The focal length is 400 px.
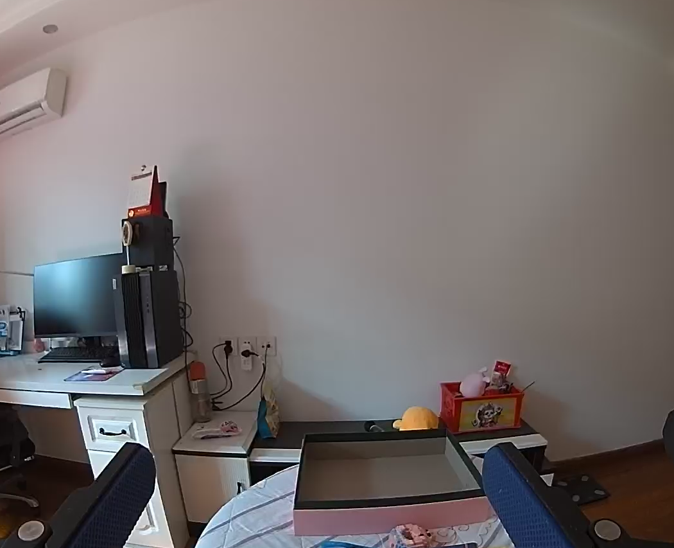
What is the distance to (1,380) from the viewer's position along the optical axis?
1.14 metres

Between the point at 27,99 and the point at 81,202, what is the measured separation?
0.76 meters

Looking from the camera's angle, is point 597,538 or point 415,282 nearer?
point 597,538

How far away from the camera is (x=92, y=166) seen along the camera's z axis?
67.01 inches

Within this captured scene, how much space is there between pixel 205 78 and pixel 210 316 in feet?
3.83

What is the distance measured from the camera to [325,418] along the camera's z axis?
5.552 feet

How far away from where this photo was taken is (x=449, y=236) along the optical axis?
171.2 centimetres

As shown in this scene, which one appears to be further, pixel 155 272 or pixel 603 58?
pixel 603 58

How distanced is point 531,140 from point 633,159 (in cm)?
73.5

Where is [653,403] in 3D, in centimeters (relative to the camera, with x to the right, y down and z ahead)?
(192.2, 67.5, 171.6)

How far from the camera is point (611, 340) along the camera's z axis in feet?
5.64

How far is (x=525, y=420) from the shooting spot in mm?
1708

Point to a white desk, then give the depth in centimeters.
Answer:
(67, 378), 120.3 centimeters

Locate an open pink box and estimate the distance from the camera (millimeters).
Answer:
(388, 518), 464 millimeters

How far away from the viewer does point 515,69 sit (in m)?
1.74

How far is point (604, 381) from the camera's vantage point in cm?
171.5

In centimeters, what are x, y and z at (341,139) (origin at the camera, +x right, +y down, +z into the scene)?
(2.3, -61.0, 171.4)

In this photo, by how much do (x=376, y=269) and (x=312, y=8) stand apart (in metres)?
1.41
